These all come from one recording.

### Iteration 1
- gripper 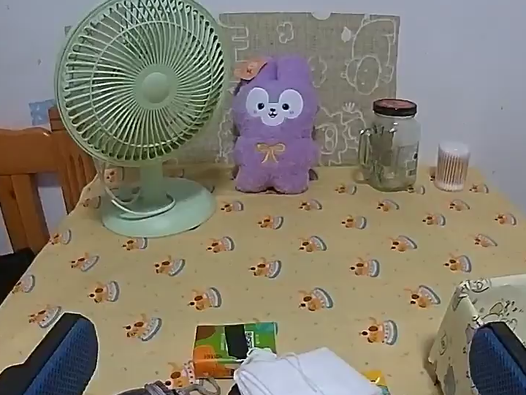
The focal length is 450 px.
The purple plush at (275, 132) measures 12.6 cm across.
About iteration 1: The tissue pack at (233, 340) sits 38.1 cm from the camera.

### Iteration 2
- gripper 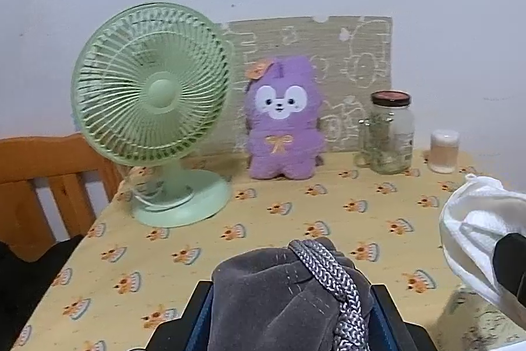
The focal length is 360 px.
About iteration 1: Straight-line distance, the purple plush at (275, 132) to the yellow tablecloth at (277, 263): 23.9 cm.
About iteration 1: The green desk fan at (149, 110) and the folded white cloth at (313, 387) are 35.4 cm apart.
